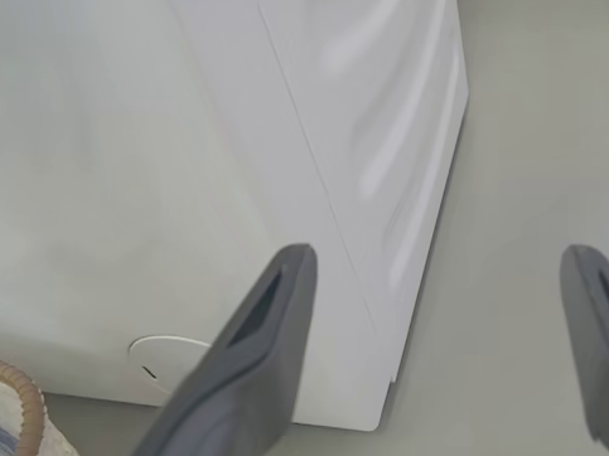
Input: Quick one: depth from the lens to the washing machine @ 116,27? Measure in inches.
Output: 9.1
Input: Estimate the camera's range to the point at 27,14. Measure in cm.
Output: 24.2
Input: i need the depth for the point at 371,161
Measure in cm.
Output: 40.5
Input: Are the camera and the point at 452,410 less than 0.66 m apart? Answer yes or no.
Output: Yes
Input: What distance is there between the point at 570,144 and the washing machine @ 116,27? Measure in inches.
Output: 19.8
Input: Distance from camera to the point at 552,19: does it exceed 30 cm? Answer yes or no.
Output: Yes
